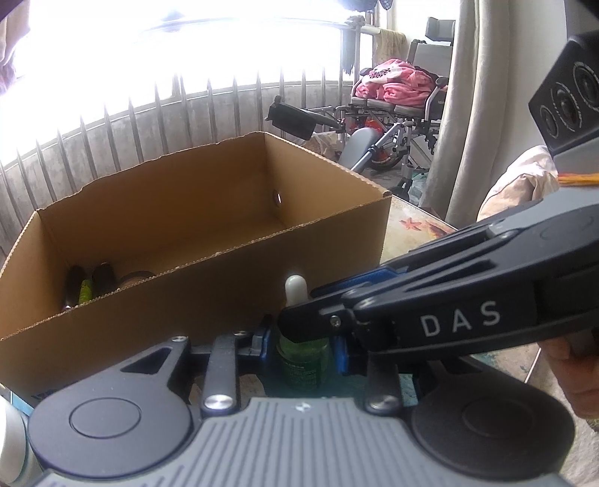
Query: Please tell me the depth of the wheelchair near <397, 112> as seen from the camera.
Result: 41.3 in.
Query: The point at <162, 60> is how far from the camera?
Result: 41.0 in.
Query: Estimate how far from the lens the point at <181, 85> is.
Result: 46.6 in.
